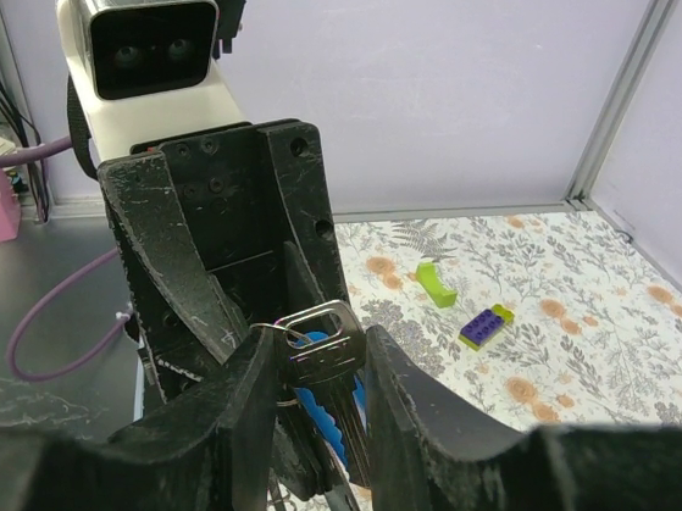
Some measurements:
- How much distance separates the camera from the surface at column 31, row 9?
Options: 163 mm | 696 mm | 337 mm | 1438 mm
- 696 mm
- How far would I have to move to get from the surface at column 589, row 87 to the surface at column 31, row 9 in a straight line?
Options: 1478 mm | 918 mm
- 918 mm
- Looking at this photo, what's the depth of the surface at column 397, row 360?
Options: 315 mm | 110 mm | 186 mm
- 110 mm
- Which of the surface at column 589, row 87 or the surface at column 128, row 159 is the shorter distance from the camera?
Options: the surface at column 589, row 87 | the surface at column 128, row 159
- the surface at column 128, row 159
